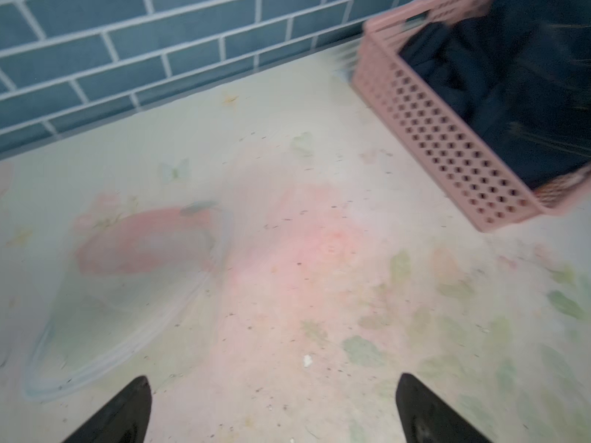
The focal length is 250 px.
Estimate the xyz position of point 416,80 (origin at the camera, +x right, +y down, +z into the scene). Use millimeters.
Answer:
(157, -171, 356)

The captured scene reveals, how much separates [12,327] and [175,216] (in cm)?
19.7

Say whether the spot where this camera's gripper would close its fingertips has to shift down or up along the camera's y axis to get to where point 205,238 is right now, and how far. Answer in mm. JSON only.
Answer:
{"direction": "up", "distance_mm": 36}

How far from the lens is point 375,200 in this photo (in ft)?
1.23

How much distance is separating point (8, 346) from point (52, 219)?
0.439 feet

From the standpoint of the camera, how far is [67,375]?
223mm

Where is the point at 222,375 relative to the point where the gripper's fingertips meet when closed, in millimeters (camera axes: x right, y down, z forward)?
(-70, 99, 162)

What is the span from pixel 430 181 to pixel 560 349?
0.832 ft

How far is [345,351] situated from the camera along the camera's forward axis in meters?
0.29

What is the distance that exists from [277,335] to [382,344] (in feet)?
0.41

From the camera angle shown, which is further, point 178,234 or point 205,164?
point 205,164

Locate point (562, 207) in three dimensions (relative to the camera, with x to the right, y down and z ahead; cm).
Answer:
(29.4, -1.4, 30.7)

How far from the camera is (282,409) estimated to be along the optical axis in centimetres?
25.2

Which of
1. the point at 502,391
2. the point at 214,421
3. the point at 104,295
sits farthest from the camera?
the point at 502,391

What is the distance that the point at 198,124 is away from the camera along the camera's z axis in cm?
36.7

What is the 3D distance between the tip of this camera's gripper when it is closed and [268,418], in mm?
207

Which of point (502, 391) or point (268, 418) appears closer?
point (268, 418)

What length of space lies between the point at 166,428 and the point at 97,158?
318 millimetres

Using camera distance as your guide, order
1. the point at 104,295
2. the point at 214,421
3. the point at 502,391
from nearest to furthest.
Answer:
the point at 214,421, the point at 104,295, the point at 502,391

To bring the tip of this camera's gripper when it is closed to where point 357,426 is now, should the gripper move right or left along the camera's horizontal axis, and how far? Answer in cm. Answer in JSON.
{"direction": "right", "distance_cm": 7.6}

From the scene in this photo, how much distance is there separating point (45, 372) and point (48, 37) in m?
0.35

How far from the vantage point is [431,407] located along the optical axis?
0.241 ft

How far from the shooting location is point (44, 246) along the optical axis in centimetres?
26.4

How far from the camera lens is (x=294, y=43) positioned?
0.48 meters

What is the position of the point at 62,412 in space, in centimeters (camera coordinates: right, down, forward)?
(-23.0, 17.5, 21.2)

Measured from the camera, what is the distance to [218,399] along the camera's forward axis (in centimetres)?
24.3
